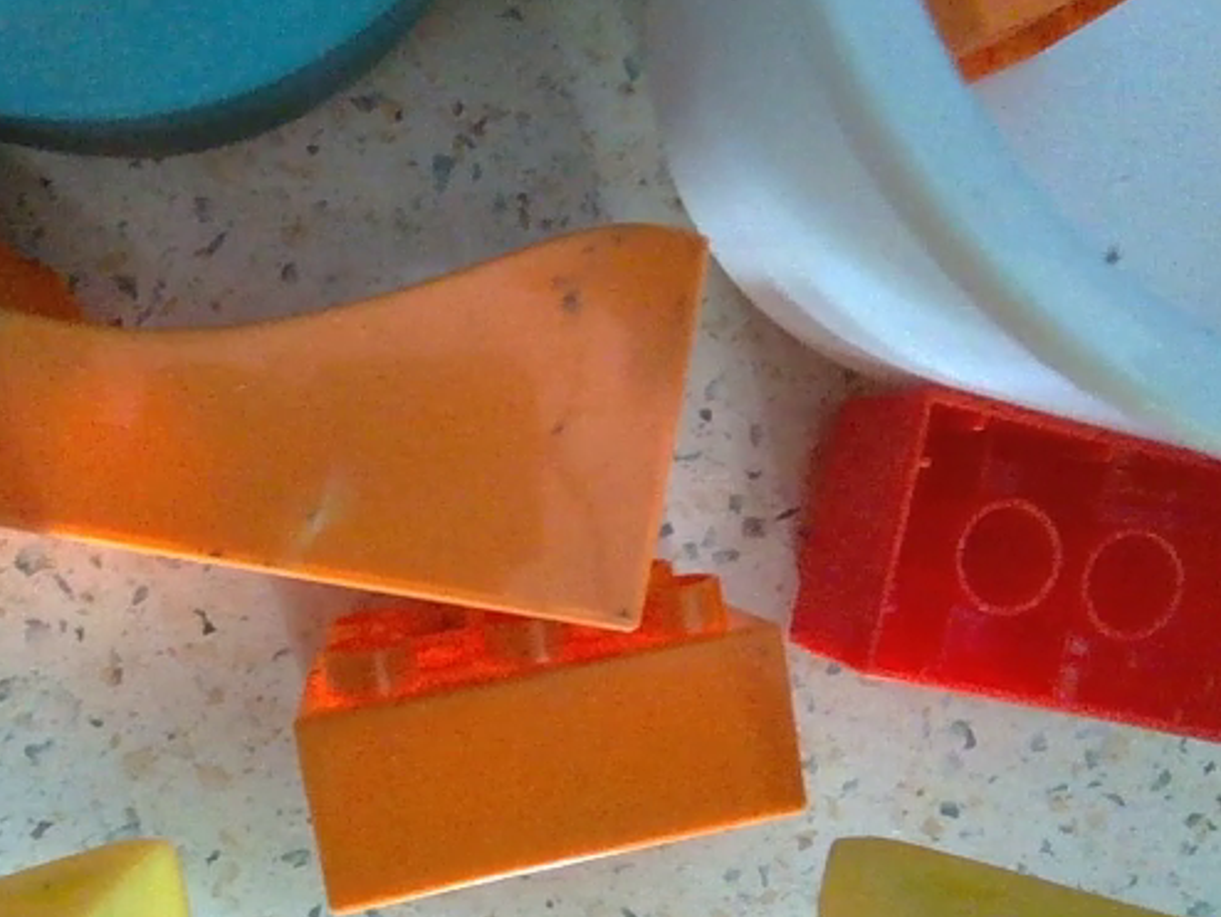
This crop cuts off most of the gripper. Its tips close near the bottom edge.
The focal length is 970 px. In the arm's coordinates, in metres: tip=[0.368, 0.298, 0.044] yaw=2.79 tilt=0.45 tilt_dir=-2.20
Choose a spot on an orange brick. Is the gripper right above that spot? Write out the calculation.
Orange brick: at (547, 755)
Spot straight below the gripper: (502, 888)
Gap right in the picture ≈ 0.005 m
Gap up in the picture ≈ 0.013 m
Picture right, in the arm's axes = (cos(yaw), sin(yaw)) = (cos(2.79), sin(2.79)) = (-0.939, 0.344)
Picture up, in the arm's axes = (-sin(yaw), cos(yaw)) = (-0.344, -0.939)
Move = gap right · picture right + gap up · picture up = 0.005 · (-0.939, 0.344) + 0.013 · (-0.344, -0.939) = (-0.009, -0.010) m
Target = tip + move = (0.368, 0.298) + (-0.009, -0.010) = (0.359, 0.288) m
Length of the move = √((-0.009)² + (-0.010)²) = 0.013 m
Lined up (within 0.02 m)? 0.013 < 0.02, so yes
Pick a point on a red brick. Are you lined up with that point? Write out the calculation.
Red brick: at (1041, 557)
Spot straight below the gripper: (502, 888)
Gap right in the picture ≈ 0.062 m
Gap up in the picture ≈ 0.030 m
Picture right, in the arm's axes = (cos(yaw), sin(yaw)) = (cos(2.79), sin(2.79)) = (-0.939, 0.344)
Picture up, in the arm's axes = (-sin(yaw), cos(yaw)) = (-0.344, -0.939)
Move = gap right · picture right + gap up · picture up = 0.062 · (-0.939, 0.344) + 0.030 · (-0.344, -0.939) = (-0.069, -0.007) m
Target = tip + move = (0.368, 0.298) + (-0.069, -0.007) = (0.299, 0.291) m
Length of the move = √((-0.069)² + (-0.007)²) = 0.069 m
Lined up (within 0.02 m)? 0.069 ≥ 0.02, so no
